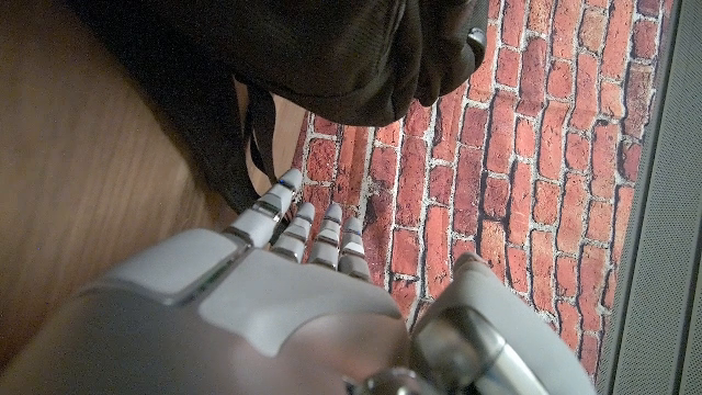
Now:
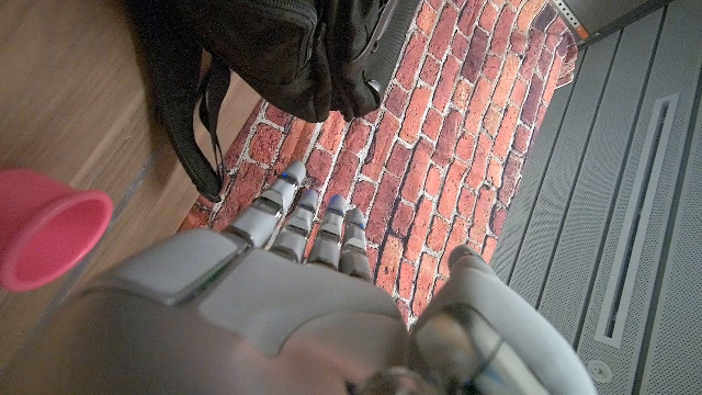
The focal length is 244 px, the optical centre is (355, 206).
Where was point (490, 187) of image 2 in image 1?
[609, 120]
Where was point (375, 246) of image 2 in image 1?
[470, 238]
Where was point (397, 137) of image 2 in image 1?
[466, 100]
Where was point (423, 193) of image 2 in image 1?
[516, 157]
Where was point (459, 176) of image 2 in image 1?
[559, 120]
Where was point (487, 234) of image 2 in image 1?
[618, 183]
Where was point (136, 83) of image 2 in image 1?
[173, 157]
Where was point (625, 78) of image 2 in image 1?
out of view
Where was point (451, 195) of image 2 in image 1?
[554, 149]
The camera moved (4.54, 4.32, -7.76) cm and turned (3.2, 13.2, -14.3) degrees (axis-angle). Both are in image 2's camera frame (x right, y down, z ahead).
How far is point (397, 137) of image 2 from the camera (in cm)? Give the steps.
In image 1: (466, 100)
Lens distortion: small, but non-square pixels can throw off triangulation
Depth ≈ 70.9 cm
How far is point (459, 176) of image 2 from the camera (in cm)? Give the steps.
In image 1: (559, 120)
Lens distortion: small, but non-square pixels can throw off triangulation
Depth ≈ 77.9 cm
